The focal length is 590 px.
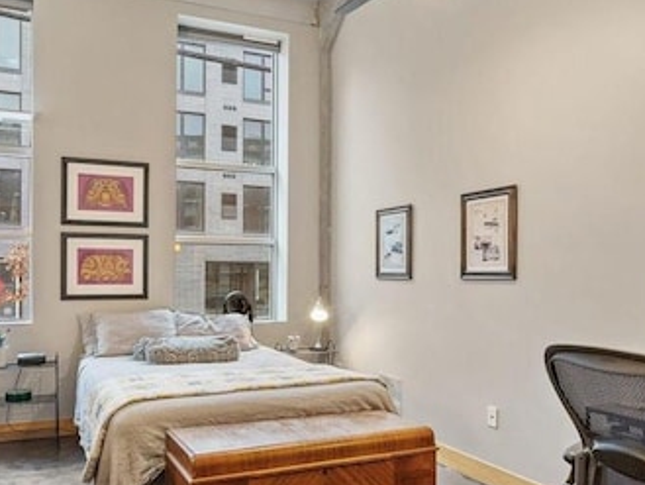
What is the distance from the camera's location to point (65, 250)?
15.2 feet

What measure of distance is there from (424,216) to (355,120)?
4.35ft

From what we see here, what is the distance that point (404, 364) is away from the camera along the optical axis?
4.56 meters

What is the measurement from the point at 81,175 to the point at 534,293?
352 cm

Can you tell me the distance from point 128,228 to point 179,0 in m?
2.03

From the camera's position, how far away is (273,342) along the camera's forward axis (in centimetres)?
543

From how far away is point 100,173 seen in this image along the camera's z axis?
4.80 metres

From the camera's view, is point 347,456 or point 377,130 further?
point 377,130

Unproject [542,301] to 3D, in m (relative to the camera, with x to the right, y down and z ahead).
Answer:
(1.24, 0.35, 3.52)

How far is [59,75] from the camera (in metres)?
4.67

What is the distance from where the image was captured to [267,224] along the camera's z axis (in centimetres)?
569

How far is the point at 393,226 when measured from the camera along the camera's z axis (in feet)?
15.5

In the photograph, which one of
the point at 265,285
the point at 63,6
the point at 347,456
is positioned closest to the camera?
the point at 347,456

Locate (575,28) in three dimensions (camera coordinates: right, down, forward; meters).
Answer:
(1.33, -1.13, 3.41)

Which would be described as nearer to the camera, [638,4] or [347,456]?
[347,456]

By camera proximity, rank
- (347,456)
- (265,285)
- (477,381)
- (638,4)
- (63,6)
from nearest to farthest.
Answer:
(347,456)
(638,4)
(477,381)
(63,6)
(265,285)

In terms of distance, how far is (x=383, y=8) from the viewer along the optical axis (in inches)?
195

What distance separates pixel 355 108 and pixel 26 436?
387cm

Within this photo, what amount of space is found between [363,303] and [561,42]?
97.9 inches

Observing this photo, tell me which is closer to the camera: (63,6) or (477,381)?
(477,381)

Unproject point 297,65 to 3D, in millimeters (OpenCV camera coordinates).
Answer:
(-267, -1650, 5690)

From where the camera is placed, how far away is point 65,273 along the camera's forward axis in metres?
4.63

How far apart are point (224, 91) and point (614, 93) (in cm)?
340
